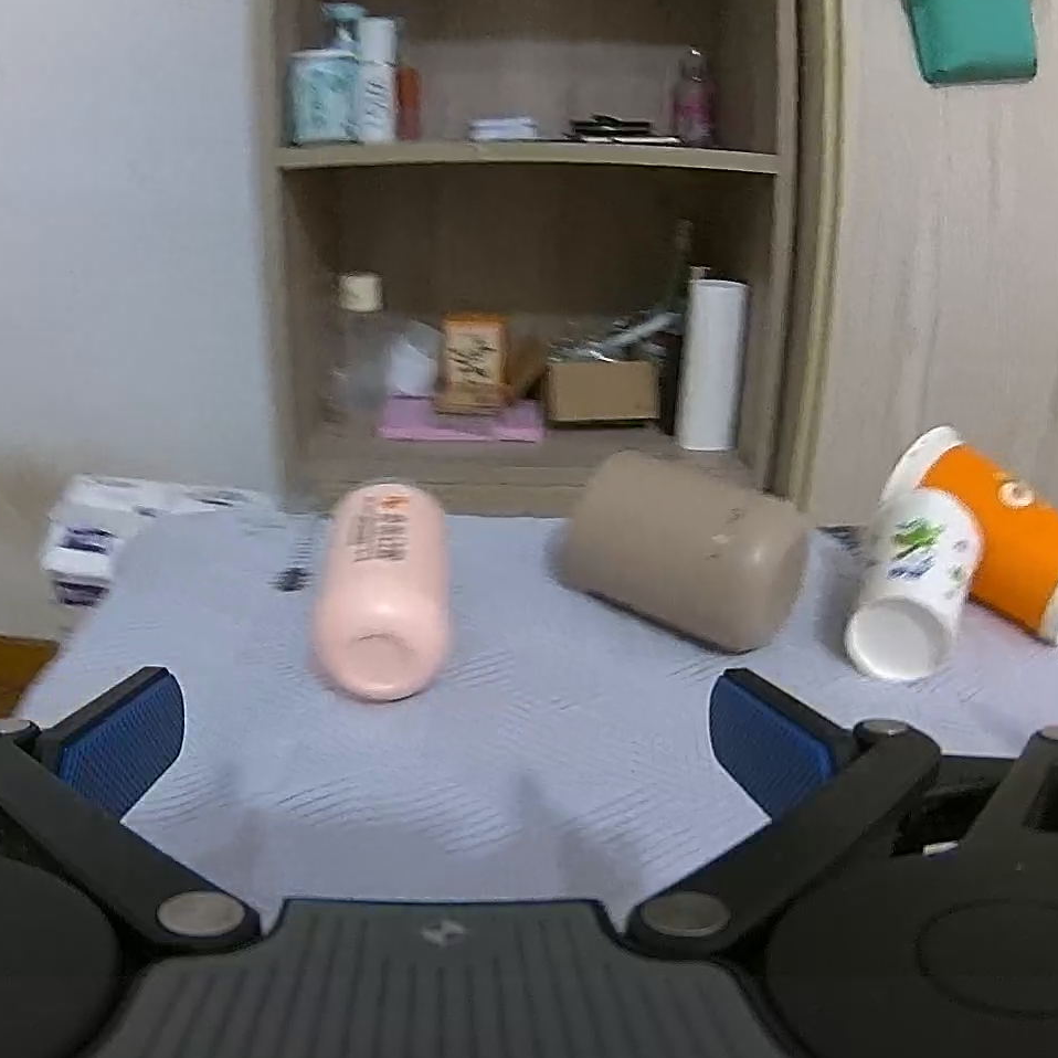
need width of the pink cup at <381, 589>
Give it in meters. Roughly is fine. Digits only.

0.06

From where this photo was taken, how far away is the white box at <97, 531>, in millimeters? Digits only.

944

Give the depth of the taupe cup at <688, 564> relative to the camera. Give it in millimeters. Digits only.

362

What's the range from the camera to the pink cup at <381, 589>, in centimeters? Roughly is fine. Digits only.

33

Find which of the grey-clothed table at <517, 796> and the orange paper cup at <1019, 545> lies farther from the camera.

orange paper cup

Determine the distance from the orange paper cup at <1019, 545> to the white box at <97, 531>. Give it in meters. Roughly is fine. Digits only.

0.93

